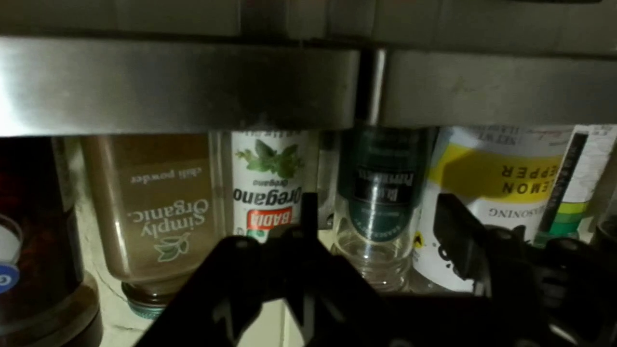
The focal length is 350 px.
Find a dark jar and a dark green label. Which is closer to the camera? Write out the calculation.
Dark jar: pixel (36, 202), depth ≈ 11.4 cm
Dark green label: pixel (378, 211), depth ≈ 16.5 cm
Depths: 11.4 < 16.5
Closer to the camera: dark jar
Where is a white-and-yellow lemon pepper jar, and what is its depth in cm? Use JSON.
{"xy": [487, 193], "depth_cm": 16.5}
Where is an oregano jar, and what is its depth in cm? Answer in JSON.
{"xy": [267, 193], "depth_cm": 15.6}
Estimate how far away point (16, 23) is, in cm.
15.2
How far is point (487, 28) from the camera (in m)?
0.203
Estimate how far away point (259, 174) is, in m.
0.153
